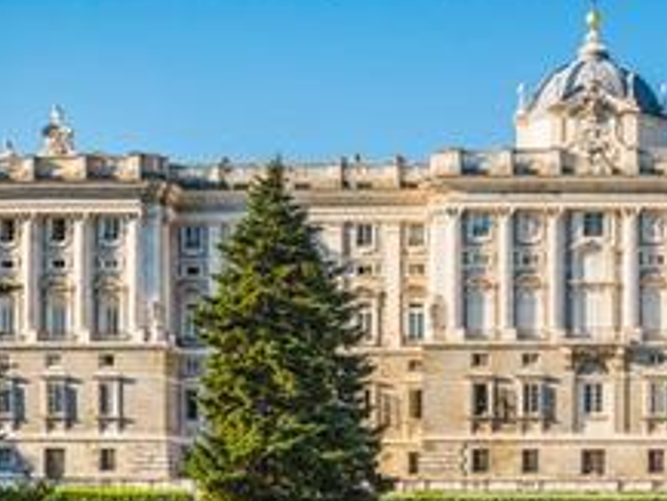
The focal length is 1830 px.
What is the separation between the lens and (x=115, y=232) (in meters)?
80.1

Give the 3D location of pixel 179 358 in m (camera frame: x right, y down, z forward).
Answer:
(-6.53, 4.64, 80.13)

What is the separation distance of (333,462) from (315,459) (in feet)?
5.21

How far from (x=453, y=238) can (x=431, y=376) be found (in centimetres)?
608

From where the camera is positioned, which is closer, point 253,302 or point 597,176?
point 253,302

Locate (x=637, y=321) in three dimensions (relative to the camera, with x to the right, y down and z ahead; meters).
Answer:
(12.53, 2.90, 75.02)

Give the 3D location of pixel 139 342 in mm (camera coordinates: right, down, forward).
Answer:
(-8058, 3904, 78663)

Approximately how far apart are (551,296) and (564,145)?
22.6 ft

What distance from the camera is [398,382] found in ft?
260

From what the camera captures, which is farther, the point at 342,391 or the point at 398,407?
the point at 398,407

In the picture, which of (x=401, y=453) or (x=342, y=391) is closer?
(x=342, y=391)

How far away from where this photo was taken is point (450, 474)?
238ft

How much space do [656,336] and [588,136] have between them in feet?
30.5

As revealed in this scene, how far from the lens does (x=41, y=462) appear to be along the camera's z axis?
256ft

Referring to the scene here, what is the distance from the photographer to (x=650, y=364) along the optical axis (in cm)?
7376

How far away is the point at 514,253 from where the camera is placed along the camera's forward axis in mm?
76126

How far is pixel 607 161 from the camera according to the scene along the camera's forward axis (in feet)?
251

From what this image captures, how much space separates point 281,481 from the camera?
41.2 meters

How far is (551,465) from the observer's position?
72.8 metres

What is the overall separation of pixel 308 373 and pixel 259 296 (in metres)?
2.12

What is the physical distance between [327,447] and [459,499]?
44.5 feet
